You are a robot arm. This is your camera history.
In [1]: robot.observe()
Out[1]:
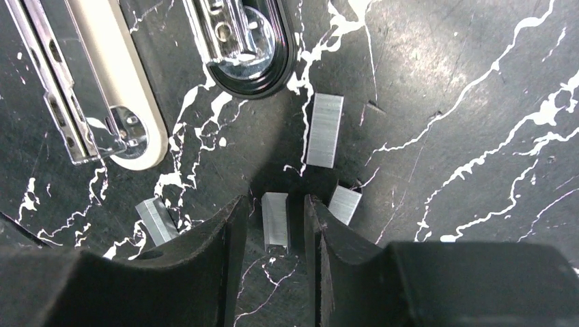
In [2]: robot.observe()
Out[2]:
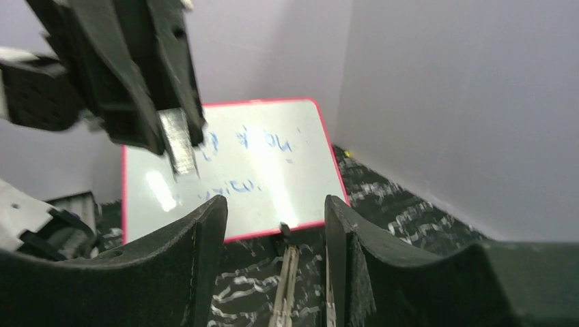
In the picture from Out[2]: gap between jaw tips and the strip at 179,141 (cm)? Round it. 6
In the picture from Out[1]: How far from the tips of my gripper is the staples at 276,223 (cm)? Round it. 2
